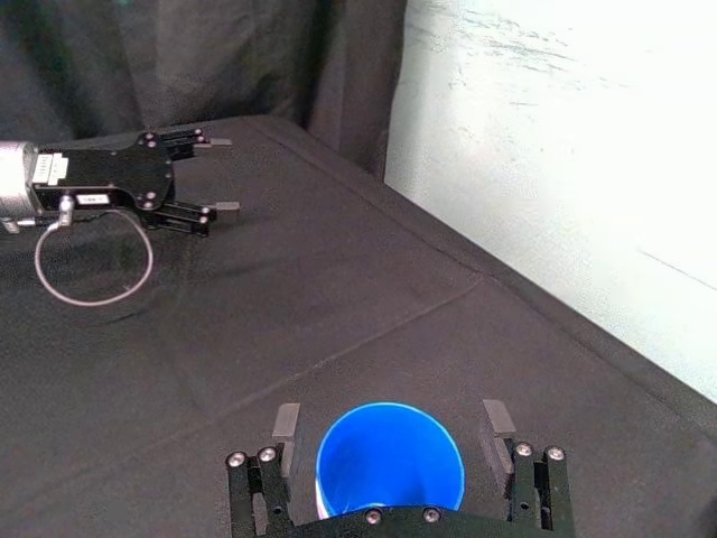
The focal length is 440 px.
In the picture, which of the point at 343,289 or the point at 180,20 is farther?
the point at 180,20

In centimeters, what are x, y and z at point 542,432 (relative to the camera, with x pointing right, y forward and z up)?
(13.3, 32.6, -11.6)

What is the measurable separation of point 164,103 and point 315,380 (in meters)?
0.627

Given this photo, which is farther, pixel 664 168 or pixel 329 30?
pixel 329 30

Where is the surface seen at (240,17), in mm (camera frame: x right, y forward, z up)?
(-199, 709, 420)

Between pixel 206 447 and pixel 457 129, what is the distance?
2.395 ft

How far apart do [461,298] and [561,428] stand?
15.4cm

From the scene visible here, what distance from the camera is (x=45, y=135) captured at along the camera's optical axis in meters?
0.694

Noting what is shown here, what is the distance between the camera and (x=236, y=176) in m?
0.625

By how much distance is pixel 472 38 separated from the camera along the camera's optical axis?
752 mm

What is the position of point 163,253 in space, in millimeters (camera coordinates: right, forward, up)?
(-215, 473, 24)

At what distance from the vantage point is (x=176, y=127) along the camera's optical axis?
0.766 meters

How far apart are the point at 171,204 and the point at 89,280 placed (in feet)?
0.512

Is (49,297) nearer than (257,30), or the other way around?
(49,297)

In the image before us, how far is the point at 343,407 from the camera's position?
334 mm

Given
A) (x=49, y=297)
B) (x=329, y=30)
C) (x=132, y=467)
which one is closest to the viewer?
(x=132, y=467)

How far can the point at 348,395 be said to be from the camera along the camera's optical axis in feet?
1.125

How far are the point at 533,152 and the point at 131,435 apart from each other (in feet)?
2.226

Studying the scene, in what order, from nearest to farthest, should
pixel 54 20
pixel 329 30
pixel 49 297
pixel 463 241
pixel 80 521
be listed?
1. pixel 80 521
2. pixel 49 297
3. pixel 463 241
4. pixel 54 20
5. pixel 329 30

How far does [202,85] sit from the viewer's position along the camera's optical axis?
75.4 centimetres

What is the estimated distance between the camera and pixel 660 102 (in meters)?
0.544

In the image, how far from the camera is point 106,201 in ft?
1.137

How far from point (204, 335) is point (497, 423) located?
0.290 metres
